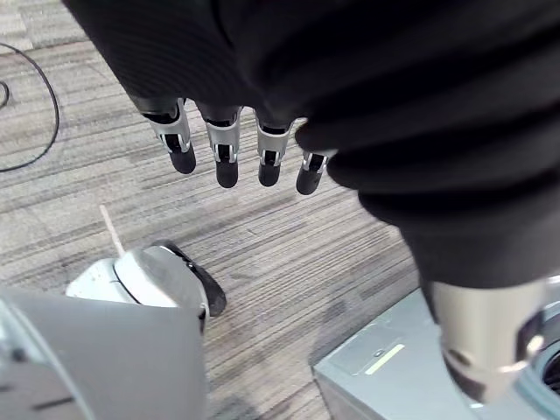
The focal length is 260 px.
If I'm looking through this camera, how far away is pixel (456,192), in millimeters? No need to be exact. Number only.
61
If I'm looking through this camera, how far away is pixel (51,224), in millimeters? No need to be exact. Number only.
479
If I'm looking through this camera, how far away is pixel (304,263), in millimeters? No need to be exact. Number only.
629
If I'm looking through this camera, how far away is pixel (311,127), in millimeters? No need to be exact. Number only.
62
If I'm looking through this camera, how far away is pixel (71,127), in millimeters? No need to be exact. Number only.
506
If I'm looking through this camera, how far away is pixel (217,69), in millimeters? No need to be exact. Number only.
70
